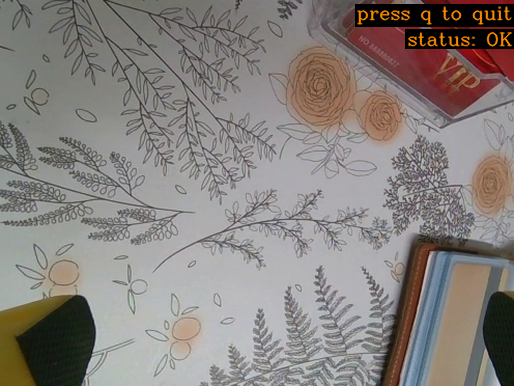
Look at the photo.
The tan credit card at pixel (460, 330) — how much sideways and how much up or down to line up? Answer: Right: 11 centimeters, down: 13 centimeters
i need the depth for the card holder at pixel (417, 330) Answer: 24 centimeters
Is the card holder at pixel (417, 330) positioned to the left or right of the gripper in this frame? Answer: Right
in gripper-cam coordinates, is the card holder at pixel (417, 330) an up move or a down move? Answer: Down
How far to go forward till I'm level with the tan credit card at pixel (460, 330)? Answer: 11 centimeters
